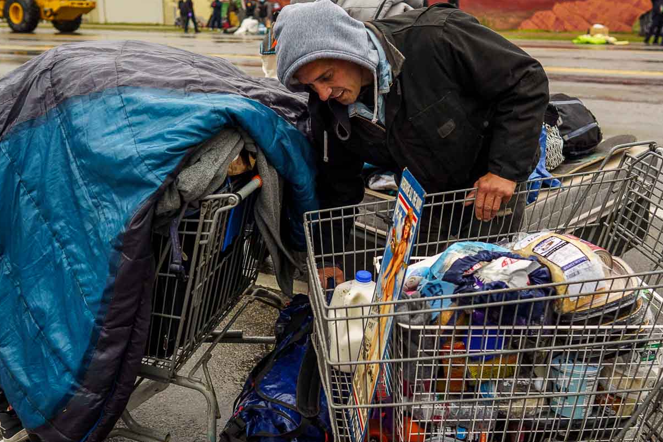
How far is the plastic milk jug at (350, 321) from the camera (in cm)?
232.0
